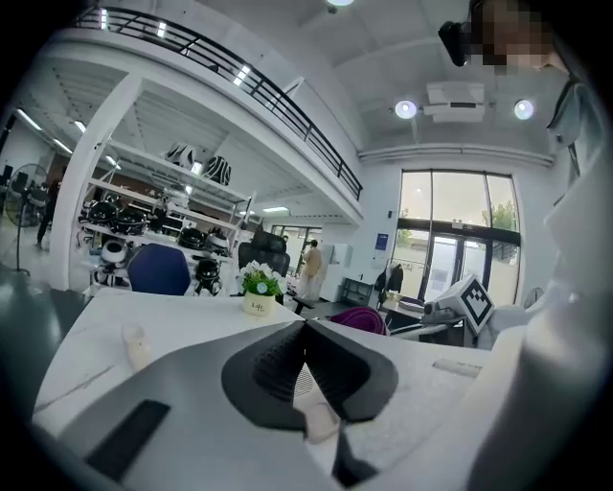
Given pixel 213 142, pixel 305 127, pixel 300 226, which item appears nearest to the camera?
pixel 213 142

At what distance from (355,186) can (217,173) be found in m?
3.79

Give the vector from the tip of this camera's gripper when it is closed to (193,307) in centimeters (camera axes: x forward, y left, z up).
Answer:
(28.7, 38.0, -15.0)

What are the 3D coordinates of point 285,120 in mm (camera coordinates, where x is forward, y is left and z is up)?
(2116, 336, 2287)

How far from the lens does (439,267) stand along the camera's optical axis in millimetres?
2839

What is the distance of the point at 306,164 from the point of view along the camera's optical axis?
2325 mm

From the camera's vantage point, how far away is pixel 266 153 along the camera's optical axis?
1.93 meters

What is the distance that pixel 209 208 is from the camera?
4.97m

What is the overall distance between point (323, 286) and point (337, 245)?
4.140 ft

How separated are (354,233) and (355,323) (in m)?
4.26

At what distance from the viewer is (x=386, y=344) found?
6.3 centimetres

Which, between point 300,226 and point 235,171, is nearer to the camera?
point 235,171

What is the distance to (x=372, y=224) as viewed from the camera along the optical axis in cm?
387.5

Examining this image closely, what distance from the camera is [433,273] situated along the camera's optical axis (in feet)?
9.50

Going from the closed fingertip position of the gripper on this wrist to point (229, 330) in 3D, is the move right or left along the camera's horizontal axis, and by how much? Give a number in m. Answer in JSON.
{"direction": "left", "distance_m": 0.222}

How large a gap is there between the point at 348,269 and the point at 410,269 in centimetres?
167.5

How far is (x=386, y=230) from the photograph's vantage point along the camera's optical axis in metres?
3.60

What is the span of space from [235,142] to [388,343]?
298.7 centimetres

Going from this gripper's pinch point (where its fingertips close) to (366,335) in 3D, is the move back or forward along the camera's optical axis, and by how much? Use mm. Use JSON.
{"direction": "back", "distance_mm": 33}

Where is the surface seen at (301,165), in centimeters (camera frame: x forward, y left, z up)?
(224.5, 5.6, 137.0)

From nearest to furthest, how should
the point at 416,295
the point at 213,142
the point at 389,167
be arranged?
the point at 213,142
the point at 416,295
the point at 389,167

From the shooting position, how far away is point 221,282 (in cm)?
182.7

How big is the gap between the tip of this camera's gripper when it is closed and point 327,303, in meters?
3.77

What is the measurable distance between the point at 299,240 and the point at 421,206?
4144 millimetres

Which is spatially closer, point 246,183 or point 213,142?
point 213,142

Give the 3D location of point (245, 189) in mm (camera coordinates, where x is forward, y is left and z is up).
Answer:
(4029, 1775, 1737)

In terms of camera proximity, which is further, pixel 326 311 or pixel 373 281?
pixel 373 281
